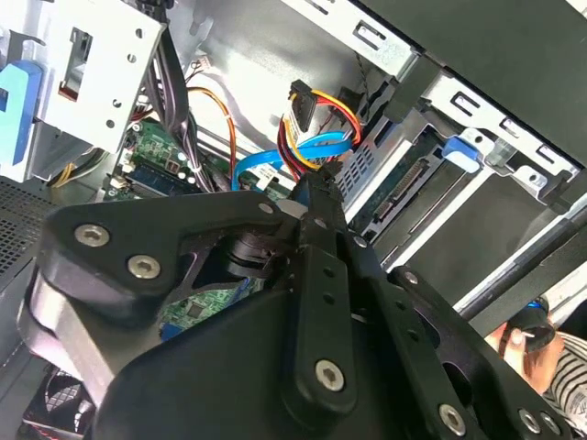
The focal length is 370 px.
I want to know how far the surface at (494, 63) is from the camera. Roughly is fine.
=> 5 in
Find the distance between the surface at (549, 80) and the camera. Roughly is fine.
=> 5 in
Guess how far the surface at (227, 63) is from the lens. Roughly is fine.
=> 11 in
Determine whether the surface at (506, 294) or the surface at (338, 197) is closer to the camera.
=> the surface at (338, 197)
